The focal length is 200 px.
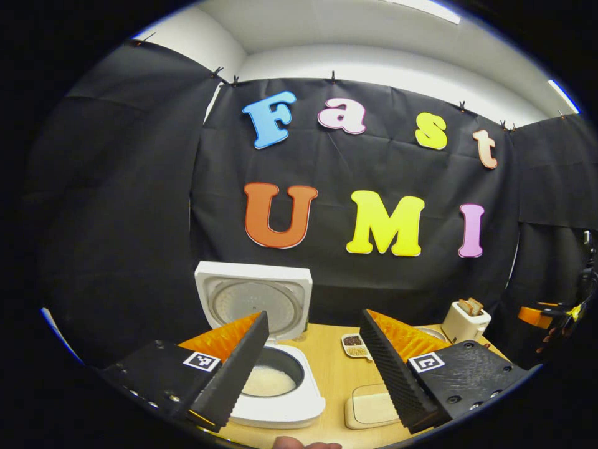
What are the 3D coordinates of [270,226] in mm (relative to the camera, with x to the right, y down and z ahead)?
(-127, 8, 885)

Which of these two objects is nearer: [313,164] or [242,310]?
[242,310]

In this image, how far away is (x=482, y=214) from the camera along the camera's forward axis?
2.169 ft

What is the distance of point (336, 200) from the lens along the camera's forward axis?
84.7cm

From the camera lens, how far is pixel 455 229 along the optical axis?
718mm

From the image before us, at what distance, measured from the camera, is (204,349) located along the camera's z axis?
0.080 m

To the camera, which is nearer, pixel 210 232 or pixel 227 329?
pixel 227 329

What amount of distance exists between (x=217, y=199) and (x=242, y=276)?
644 millimetres

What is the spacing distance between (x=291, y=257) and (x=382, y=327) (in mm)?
767

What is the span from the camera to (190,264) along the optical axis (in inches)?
33.58

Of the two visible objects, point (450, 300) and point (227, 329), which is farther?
point (450, 300)

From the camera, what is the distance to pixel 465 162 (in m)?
0.691

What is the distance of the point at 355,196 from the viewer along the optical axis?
32.78 inches

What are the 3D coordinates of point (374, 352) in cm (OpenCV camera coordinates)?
(4.7, 9.6, 9.8)

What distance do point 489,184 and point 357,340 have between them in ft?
3.450

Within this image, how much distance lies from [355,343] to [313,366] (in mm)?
203

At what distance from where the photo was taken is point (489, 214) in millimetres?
648
